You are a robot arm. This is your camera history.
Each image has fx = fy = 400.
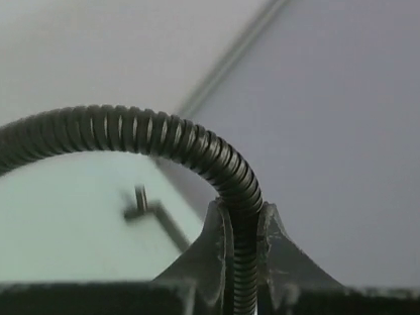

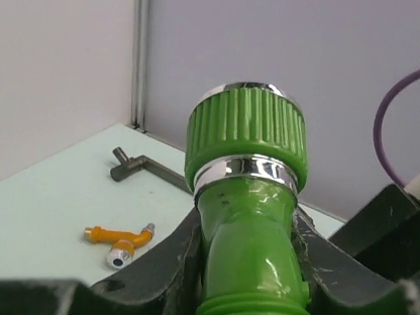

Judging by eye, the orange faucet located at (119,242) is 0.652 metres from the camera.
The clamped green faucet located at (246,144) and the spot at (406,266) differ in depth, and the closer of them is the clamped green faucet located at (246,144).
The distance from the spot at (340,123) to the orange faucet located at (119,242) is 0.488 metres.
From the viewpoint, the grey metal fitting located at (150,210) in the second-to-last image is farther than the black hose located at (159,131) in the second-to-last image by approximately 0.698 metres.
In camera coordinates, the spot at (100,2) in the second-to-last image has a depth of 0.499 metres.
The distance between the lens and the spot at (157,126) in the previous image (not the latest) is 0.108 metres.
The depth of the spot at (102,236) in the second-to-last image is 0.719 metres.
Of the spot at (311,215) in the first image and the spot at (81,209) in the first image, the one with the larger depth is the spot at (311,215) in the first image.
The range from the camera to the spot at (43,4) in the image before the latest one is 0.447 metres.
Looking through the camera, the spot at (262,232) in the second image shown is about 0.088 metres away.
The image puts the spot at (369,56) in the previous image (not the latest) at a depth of 0.750 metres.
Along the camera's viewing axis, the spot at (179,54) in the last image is 0.936 metres out.
